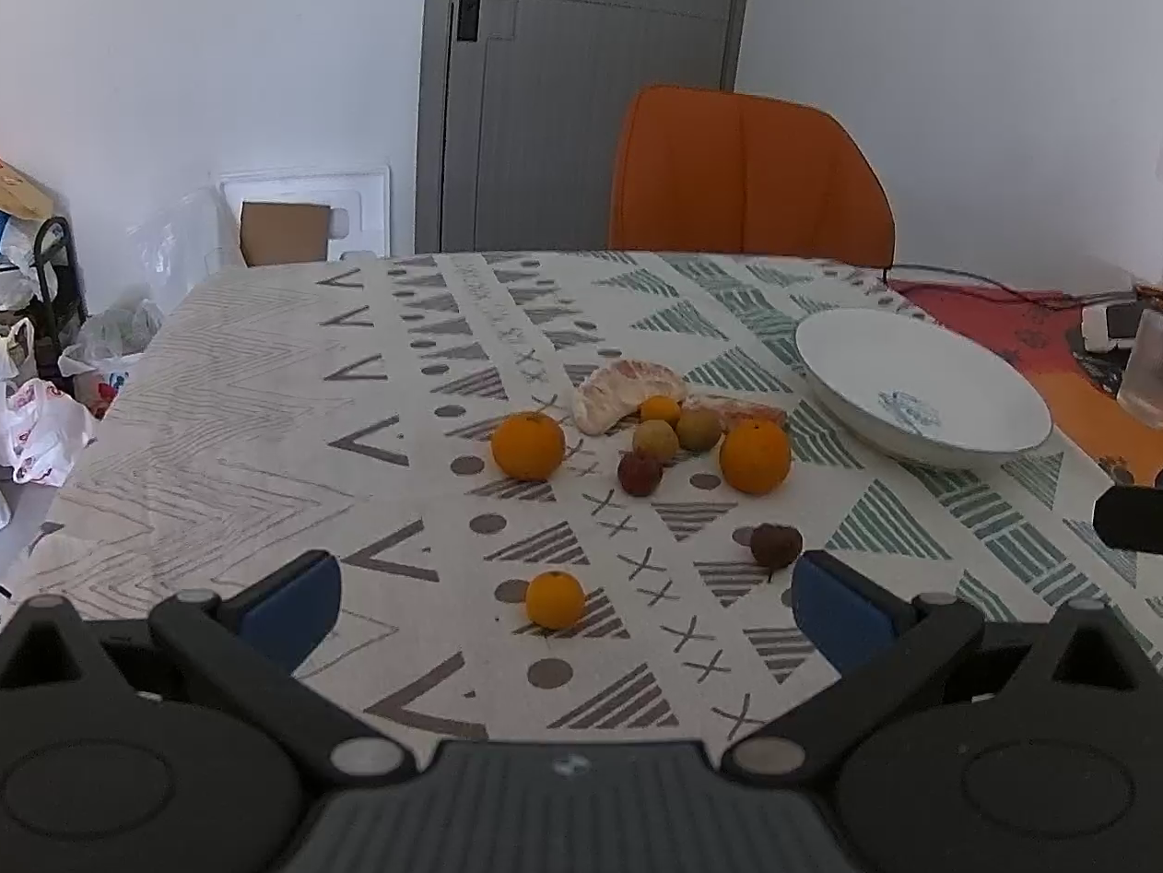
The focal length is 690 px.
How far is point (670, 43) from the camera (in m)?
1.714
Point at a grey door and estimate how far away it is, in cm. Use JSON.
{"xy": [595, 8], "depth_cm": 161.2}
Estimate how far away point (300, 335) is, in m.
0.480
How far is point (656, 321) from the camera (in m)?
0.549
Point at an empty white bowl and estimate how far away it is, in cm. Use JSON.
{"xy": [922, 385], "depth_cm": 49.1}
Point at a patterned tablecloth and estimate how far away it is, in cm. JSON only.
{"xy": [226, 423], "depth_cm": 37.2}
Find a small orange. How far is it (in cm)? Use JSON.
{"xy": [556, 600], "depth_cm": 27.4}
